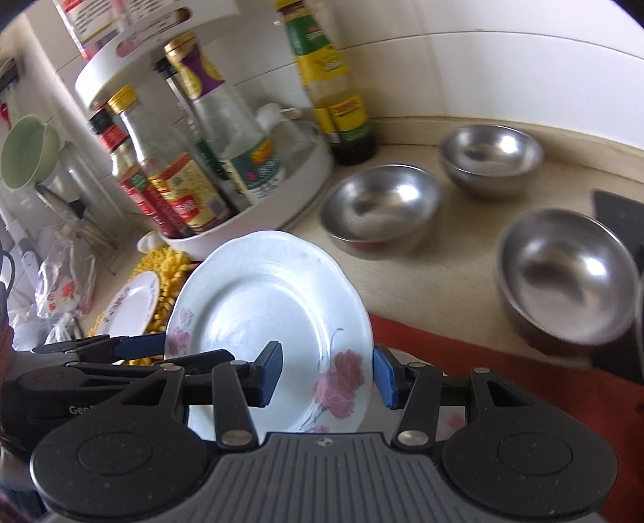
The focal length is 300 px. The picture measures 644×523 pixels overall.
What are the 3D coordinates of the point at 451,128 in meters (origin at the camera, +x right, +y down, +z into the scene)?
(0.175, -0.207, 0.346)

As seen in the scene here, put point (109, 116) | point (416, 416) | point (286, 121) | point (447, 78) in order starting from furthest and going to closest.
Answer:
point (286, 121) → point (447, 78) → point (109, 116) → point (416, 416)

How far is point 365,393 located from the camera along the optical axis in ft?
0.418

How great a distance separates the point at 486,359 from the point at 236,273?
18.5 cm

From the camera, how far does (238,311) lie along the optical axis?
19.3 centimetres

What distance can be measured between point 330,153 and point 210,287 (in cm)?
29.5

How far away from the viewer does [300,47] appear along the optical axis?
293mm

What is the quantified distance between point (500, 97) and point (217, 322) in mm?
402

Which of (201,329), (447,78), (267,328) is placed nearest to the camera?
(267,328)

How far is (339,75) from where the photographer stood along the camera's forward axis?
32.0 cm

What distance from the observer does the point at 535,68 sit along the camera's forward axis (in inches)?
8.51

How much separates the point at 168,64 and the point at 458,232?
16.39 inches

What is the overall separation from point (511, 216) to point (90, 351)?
1.290 ft

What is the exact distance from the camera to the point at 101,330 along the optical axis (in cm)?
38.1

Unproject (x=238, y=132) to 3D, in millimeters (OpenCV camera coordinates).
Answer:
(-90, -157, 283)

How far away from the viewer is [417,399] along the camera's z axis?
0.240 feet

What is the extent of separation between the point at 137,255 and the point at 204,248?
30.1 centimetres

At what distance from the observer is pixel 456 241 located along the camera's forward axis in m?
0.268

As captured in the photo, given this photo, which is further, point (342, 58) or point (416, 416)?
point (342, 58)

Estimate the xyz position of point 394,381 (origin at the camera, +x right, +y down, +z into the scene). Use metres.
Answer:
(0.024, 0.034, 0.096)

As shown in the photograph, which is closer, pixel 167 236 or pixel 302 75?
pixel 302 75

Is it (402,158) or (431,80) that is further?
(402,158)

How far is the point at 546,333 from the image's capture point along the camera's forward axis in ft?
0.429
